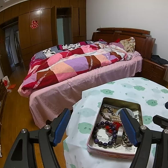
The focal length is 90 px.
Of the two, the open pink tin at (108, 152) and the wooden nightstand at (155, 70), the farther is the wooden nightstand.
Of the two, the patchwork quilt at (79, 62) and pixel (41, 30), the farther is pixel (41, 30).
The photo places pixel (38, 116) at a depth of 0.728 m.
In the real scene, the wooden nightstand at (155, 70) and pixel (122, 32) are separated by 1.243 m, point to point.
